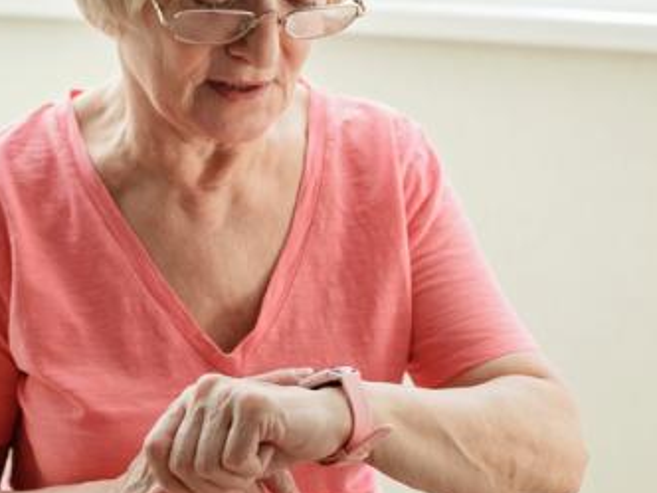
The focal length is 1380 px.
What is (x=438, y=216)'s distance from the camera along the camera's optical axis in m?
1.37

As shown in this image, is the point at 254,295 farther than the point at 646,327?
No

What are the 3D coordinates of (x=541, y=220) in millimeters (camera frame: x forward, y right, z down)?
(1965, 299, -37)

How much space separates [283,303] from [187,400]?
0.87 feet

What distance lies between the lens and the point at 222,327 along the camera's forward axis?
1.29 metres

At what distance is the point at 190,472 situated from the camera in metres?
1.04

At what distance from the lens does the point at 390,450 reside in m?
1.16

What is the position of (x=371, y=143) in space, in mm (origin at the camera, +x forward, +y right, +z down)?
(1374, 42, -103)

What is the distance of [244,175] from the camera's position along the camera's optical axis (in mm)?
1350

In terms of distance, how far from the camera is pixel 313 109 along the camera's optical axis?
140 cm

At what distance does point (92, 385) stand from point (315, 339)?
0.21m

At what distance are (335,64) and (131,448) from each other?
0.91 m

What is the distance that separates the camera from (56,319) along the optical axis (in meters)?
1.26

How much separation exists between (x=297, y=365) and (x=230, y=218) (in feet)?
0.52

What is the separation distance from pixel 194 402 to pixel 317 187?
0.36 metres

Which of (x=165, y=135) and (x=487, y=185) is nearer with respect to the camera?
(x=165, y=135)

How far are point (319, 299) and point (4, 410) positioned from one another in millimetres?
317

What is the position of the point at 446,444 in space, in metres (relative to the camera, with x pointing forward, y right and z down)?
(1.20, 0.10, 0.17)

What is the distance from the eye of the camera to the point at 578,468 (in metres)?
1.31

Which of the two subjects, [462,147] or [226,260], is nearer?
[226,260]

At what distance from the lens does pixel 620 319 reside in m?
1.95
